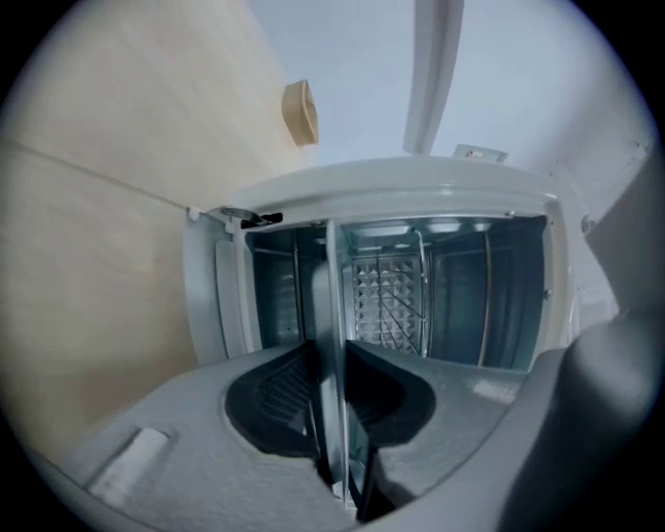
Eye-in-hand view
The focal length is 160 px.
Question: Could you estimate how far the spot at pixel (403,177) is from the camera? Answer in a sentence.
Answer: It's about 2.5 inches away.

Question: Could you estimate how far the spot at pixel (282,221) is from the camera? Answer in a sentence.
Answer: It's about 3.2 inches away.

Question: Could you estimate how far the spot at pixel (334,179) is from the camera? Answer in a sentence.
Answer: It's about 2.7 inches away.

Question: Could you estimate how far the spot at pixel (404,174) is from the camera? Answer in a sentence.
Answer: It's about 2.5 inches away.

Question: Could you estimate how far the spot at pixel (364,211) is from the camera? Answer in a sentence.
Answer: It's about 2.9 inches away.

